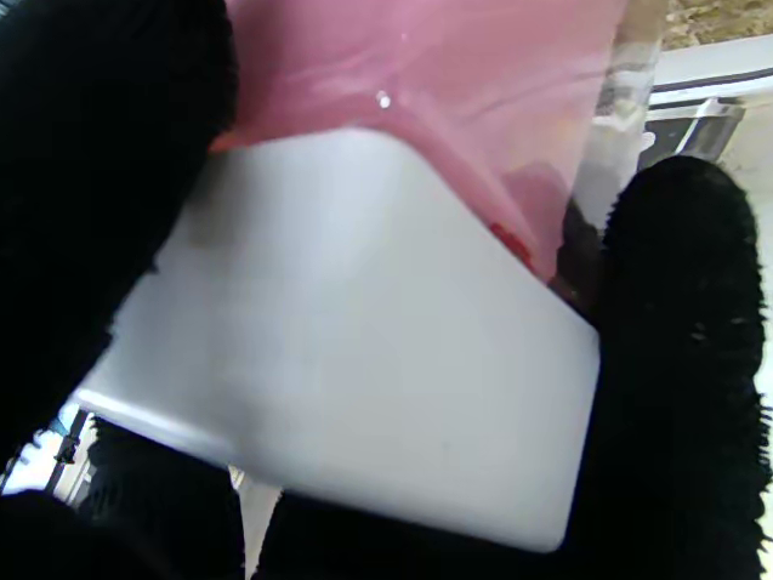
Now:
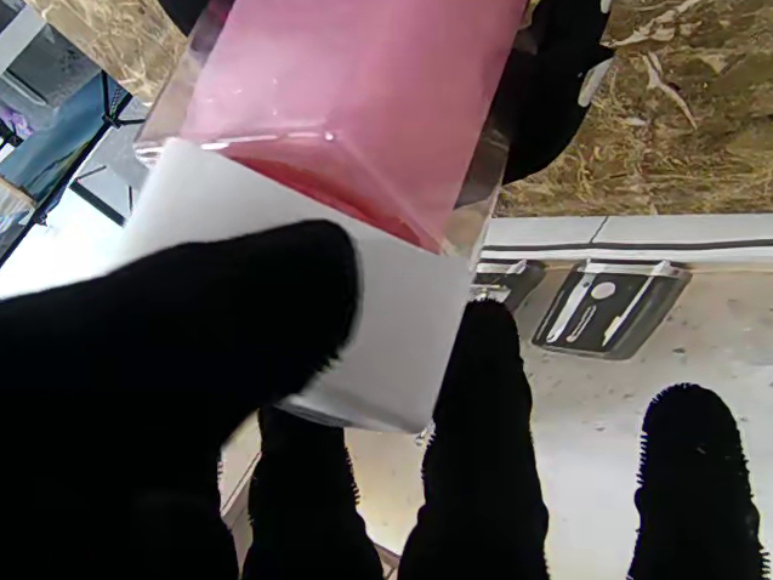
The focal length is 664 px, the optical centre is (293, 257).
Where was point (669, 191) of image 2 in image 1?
[712, 14]
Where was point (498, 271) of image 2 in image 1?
hidden
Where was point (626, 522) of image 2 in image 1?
hidden
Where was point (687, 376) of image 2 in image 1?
hidden
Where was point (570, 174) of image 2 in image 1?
hidden
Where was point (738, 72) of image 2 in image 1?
out of view
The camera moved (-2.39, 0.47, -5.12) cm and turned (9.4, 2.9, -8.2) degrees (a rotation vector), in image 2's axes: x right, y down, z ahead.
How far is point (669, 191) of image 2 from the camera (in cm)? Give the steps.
In image 1: (712, 14)
Lens distortion: small
With the camera's turn undone = (712, 14) rotated by (-9.4, -2.9, 8.2) degrees = (673, 191)
Parallax in x = 673 - 669 = 4 px, too small to triangulate
Depth ~ 52.9 cm
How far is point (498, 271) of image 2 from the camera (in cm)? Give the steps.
In image 1: hidden, so can't triangulate
Depth ~ 69.6 cm
